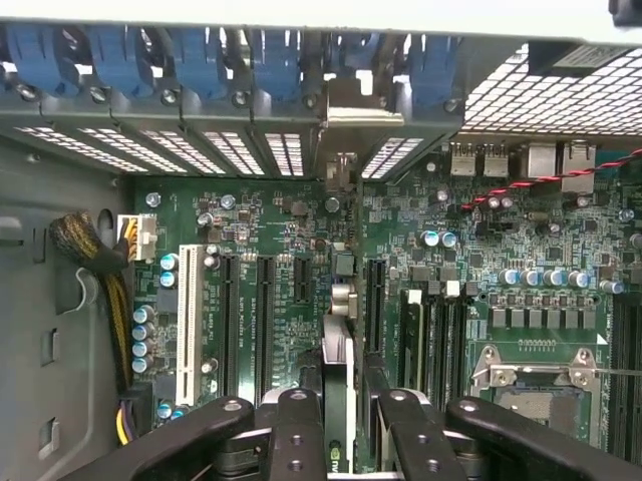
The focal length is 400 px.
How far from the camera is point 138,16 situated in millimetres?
72

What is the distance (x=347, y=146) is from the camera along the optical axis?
0.466ft

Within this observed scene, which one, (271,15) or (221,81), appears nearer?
(271,15)

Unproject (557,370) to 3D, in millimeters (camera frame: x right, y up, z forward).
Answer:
(133, -70, 218)

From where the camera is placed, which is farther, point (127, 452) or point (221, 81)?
point (221, 81)

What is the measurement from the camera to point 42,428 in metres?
0.160

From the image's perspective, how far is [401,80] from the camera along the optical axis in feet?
0.365

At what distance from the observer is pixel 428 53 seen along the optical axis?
0.323 ft

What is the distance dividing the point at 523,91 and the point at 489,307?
128mm

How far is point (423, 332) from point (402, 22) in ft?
0.582

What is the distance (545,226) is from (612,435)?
0.127 m

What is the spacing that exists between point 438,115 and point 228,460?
0.353ft

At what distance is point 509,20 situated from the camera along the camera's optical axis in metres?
0.074

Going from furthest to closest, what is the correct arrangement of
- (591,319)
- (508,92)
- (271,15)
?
(591,319) → (508,92) → (271,15)

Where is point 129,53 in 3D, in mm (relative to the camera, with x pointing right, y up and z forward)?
(-48, 48, 98)

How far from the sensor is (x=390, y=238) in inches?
8.80

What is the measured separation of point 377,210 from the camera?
0.224 meters
